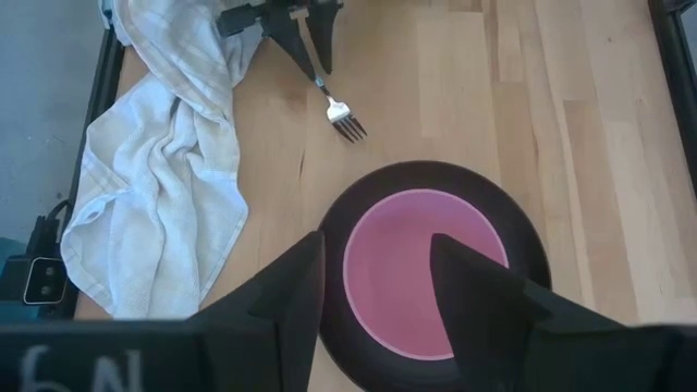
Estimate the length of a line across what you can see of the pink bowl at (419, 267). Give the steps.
Real size ≈ 15.0 cm
Edge pixels: (374, 338), (460, 199)
Apparent size = √((460 − 374)² + (338 − 199)²) = 163 px
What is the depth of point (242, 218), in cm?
40.0
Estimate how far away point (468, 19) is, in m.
0.482
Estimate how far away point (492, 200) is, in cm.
38.0
